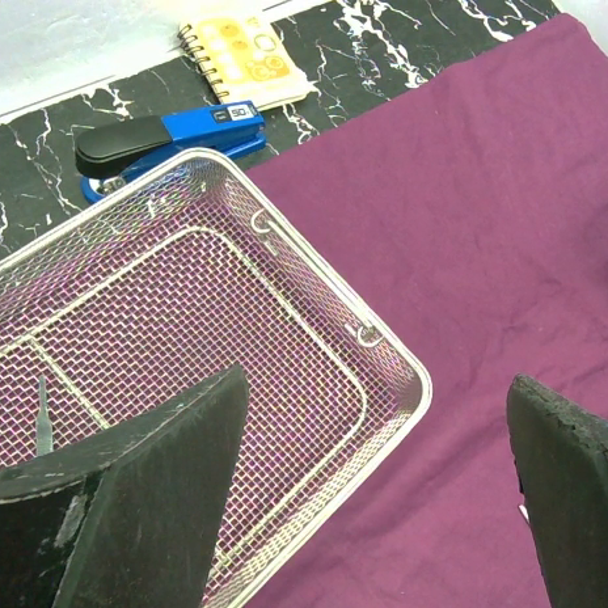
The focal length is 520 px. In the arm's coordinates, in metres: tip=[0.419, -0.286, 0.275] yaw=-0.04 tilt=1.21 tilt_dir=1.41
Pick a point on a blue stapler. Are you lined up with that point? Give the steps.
Blue stapler: pixel (114, 153)
Spot straight below the gripper: (276, 446)
Offset right in the image: about -0.131 m
Offset up in the image: about 0.191 m
Image right, in the arm's axes = (cos(yaw), sin(yaw)) = (cos(-0.04), sin(-0.04)) = (0.999, -0.040)
Image up, in the arm's axes = (-sin(yaw), cos(yaw)) = (0.040, 0.999)
Move = offset right * image right + offset up * image up = -0.131 * (0.999, -0.040) + 0.191 * (0.040, 0.999) = (-0.123, 0.196) m
New position = tip + move = (0.419, -0.286) + (-0.123, 0.196) = (0.296, -0.090) m
Distance to move = sqrt((-0.123)^2 + 0.196^2) = 0.231 m
Lined up (within 0.02 m)? 0.231 >= 0.02, so no
